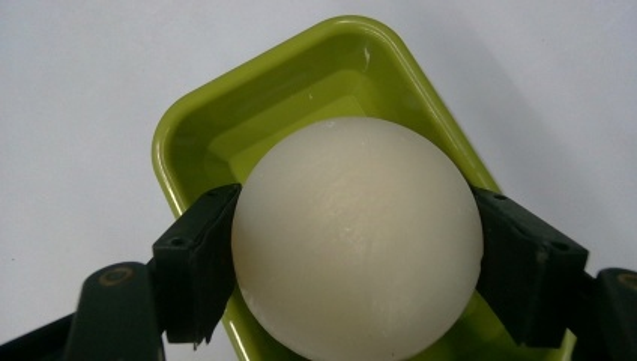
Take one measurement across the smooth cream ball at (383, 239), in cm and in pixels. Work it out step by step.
Physical size ≈ 5.9 cm
Edges: (233, 239), (481, 239)
Apparent size = 481 - 233 = 248 px
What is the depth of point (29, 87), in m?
0.158
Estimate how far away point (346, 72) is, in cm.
12.6
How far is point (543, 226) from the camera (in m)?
0.070
